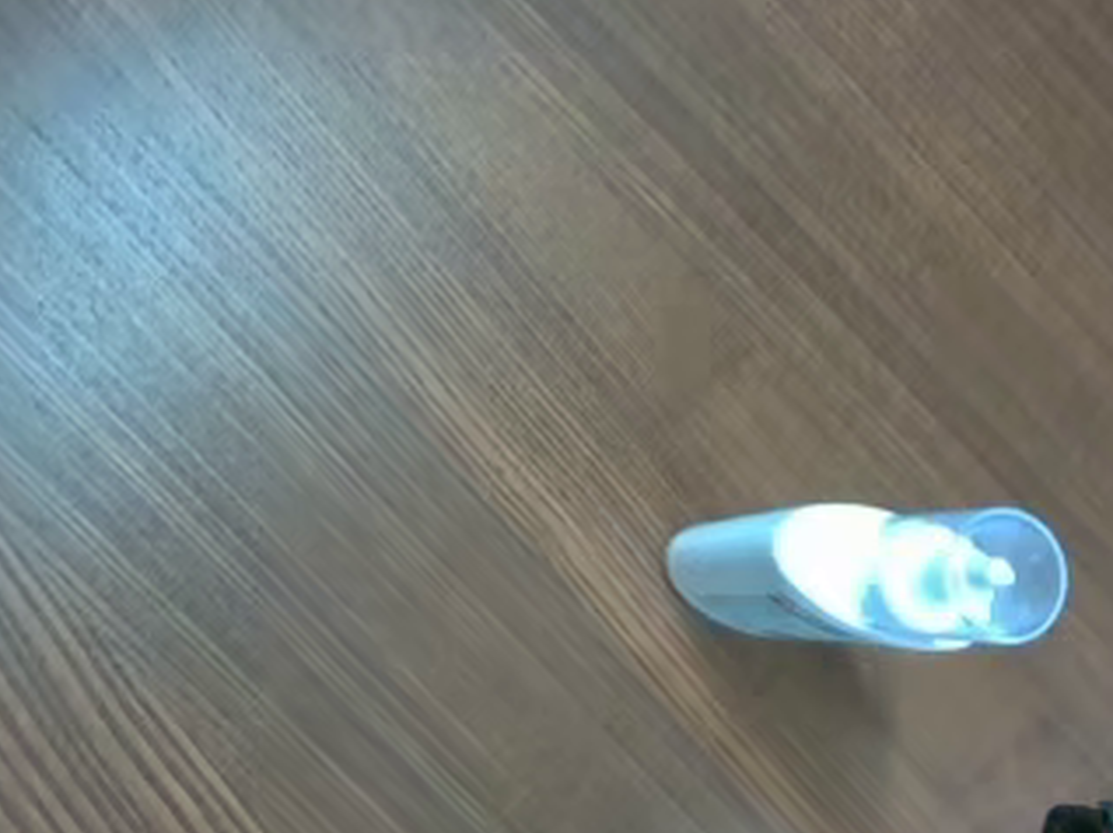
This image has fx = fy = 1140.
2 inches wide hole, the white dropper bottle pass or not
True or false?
True
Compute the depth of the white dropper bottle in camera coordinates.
I'd estimate 11.1 inches.
